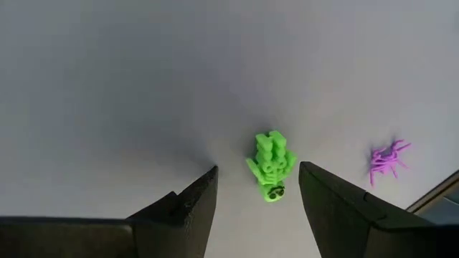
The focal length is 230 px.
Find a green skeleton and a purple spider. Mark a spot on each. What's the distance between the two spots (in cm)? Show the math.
Green skeleton: pixel (271, 165), depth ≈ 10.1 cm
Purple spider: pixel (384, 156), depth ≈ 14.2 cm
Gap across the image ≈ 7.7 cm
Depth gap = 14.2 − 10.1 = 4.1 cm
Distance = √(gap across the image² + depth gap²) = √(7.7² + 4.1²) = 8.7 cm
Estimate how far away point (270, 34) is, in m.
0.086
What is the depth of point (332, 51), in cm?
9.8
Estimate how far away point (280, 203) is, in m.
0.138
